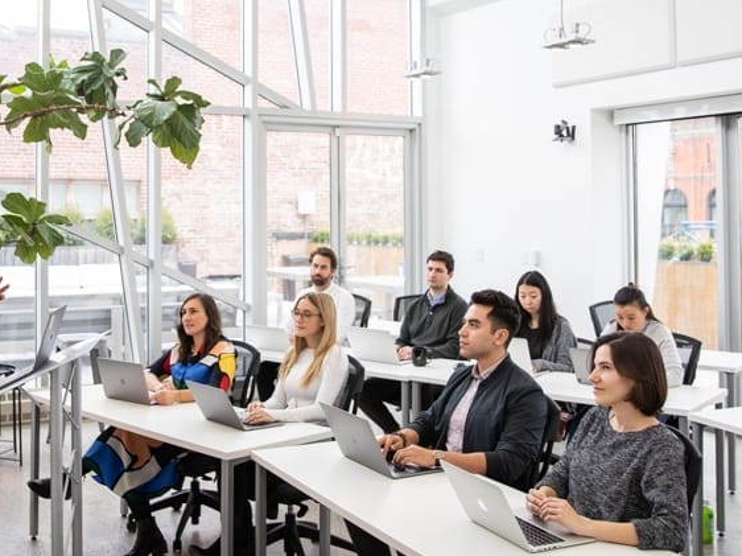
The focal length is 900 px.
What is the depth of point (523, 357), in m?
5.08
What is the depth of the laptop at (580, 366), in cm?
500.0
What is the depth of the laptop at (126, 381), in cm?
444.5
